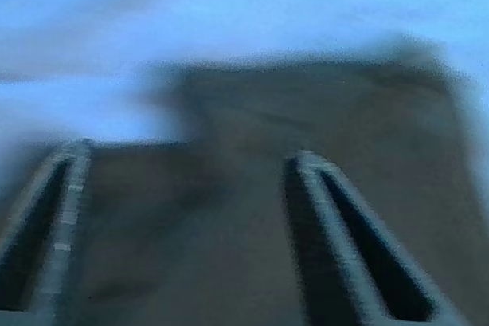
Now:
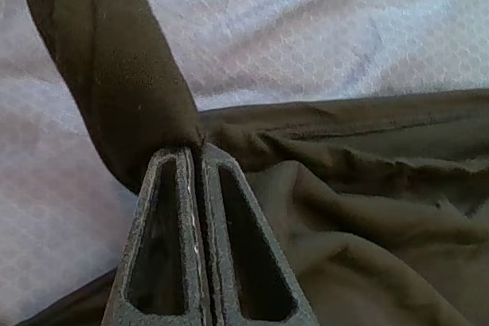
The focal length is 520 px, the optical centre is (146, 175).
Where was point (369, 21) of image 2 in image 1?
[188, 19]
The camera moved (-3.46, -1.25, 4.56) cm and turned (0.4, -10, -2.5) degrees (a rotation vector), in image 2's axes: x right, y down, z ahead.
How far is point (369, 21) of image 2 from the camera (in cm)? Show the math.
In image 1: (188, 19)
Lens distortion: small
Without the rotation = (188, 19) rotated by (-0.4, 10, 2.5) degrees = (288, 22)
Parallax in x = 288 - 369 = -81 px
Pixels from centre = 288 - 146 = 142 px
Depth = (focal length * move right - pixels from centre * move ahead) / parallax = (520 * (-3.46) - 142 * 4.56) / (-81) = (-1799.2 - 647.52) / (-81) = -2446.72 / (-81) = 30.2 cm
